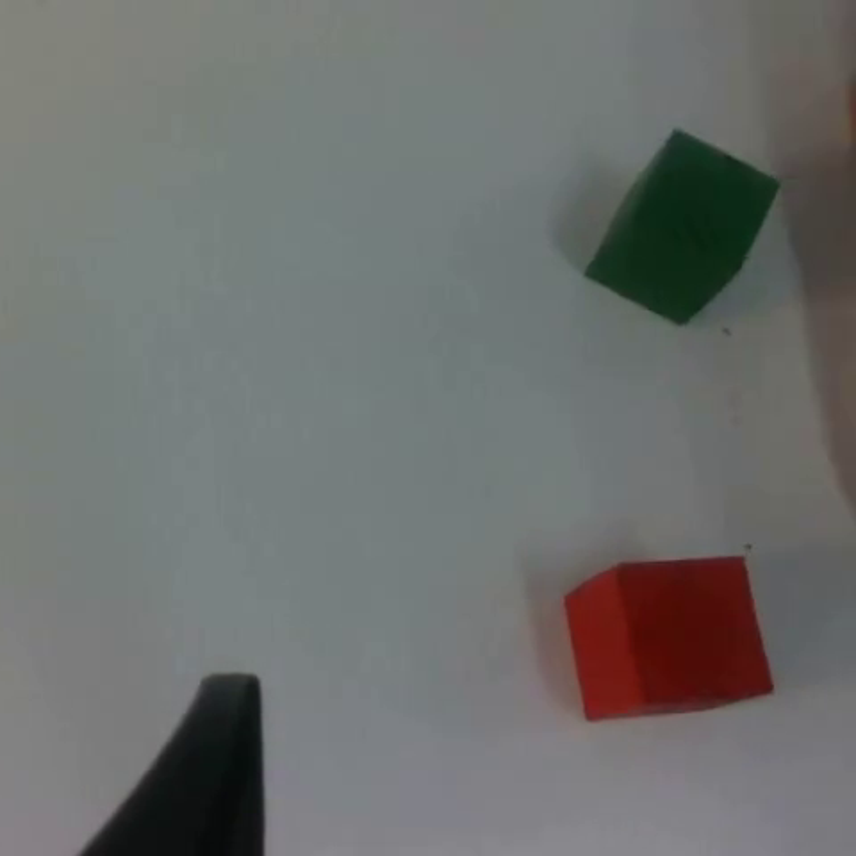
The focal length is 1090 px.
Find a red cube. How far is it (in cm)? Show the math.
Location: (664, 635)
Edges: (573, 653), (757, 618)
Span in pixels = √((757 - 573)² + (653 - 618)²) = 187 px
Real span ≈ 6.8 cm
Distance from the camera = focal length · real span / span in pixels = 1090 · 6.8 / 187 = 39.6 cm
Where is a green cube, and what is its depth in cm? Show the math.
Location: (682, 222)
Edges: (625, 198), (744, 261)
Span in pixels = √((744 - 625)² + (261 - 198)²) = 135 px
Real span ≈ 5.5 cm
Distance from the camera = focal length · real span / span in pixels = 1090 · 5.5 / 135 = 44.4 cm
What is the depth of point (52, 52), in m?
0.50
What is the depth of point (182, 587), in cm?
41.8
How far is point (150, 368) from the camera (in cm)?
44.9
